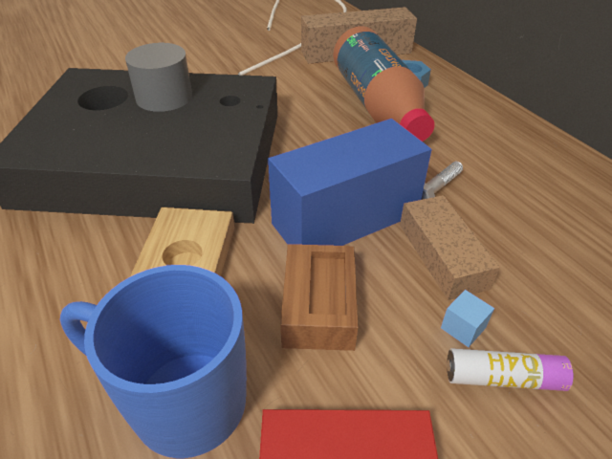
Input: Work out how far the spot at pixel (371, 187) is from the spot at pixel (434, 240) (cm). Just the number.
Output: 6.1
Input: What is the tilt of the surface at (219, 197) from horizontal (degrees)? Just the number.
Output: 90
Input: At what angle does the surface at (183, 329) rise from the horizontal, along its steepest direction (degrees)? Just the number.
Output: 86
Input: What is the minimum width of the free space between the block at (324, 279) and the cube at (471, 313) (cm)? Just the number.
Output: 6.0
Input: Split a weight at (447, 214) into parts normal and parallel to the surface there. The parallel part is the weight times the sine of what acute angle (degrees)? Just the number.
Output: 0
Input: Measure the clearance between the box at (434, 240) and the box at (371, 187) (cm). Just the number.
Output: 0.4
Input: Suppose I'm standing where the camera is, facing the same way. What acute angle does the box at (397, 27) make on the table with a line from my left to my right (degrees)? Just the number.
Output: 13
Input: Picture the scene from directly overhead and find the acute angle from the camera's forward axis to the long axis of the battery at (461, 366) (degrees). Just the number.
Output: 86
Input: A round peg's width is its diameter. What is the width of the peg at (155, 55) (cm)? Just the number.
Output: 5.3
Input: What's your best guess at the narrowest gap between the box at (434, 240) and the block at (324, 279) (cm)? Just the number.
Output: 5.6
